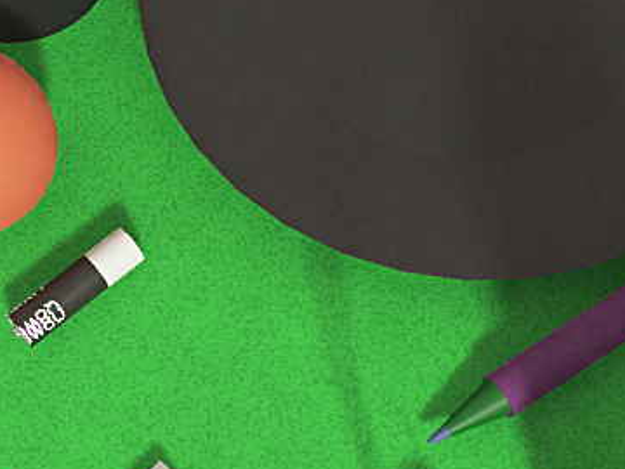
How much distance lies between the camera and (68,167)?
458 millimetres

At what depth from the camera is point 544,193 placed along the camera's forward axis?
0.445 metres

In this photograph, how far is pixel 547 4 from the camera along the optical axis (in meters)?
0.486

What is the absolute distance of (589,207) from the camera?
440 millimetres

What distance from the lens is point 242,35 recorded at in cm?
47.2

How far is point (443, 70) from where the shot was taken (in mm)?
473

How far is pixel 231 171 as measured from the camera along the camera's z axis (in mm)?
438

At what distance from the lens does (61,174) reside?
0.457 metres
